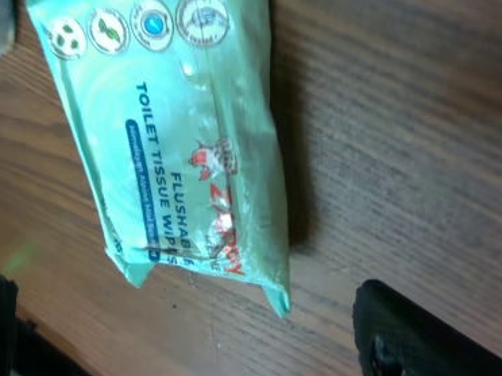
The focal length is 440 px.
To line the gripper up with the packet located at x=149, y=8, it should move 1.2 cm to the left and 5.6 cm up.
